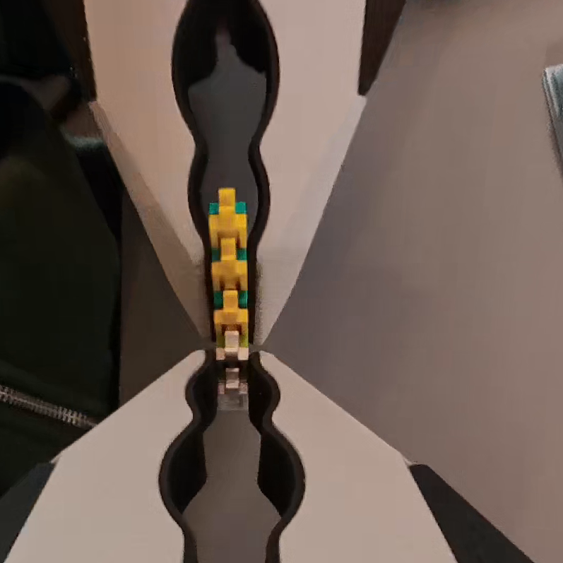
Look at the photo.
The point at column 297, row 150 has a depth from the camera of 14.2 centimeters.
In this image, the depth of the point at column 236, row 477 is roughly 21.6 centimeters.
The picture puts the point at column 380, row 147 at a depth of 25.3 centimeters.
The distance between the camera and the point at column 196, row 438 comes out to 10.0 centimeters.
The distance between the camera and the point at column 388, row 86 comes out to 26.1 centimeters.
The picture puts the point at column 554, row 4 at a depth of 25.8 centimeters.
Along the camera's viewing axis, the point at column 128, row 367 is 24.0 centimeters out.
